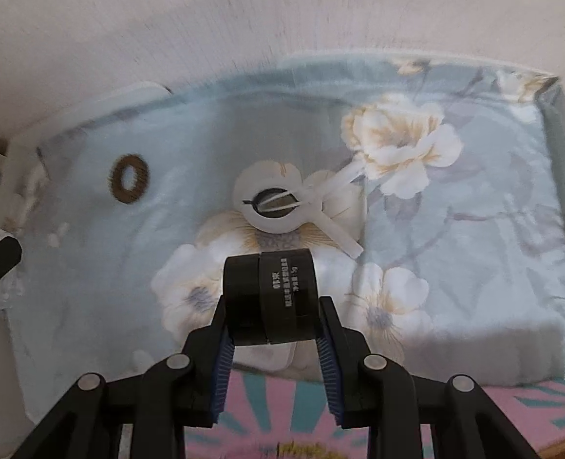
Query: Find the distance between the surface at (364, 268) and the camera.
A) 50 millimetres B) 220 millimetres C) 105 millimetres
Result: B
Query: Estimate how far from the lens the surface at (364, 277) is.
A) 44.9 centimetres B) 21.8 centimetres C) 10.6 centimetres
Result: B
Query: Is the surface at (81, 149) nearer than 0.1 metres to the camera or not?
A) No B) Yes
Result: A
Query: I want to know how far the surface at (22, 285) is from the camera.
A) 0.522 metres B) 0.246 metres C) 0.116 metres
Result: B
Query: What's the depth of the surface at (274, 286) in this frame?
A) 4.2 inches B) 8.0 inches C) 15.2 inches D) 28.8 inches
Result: A
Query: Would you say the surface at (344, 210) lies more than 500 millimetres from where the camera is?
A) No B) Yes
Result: A
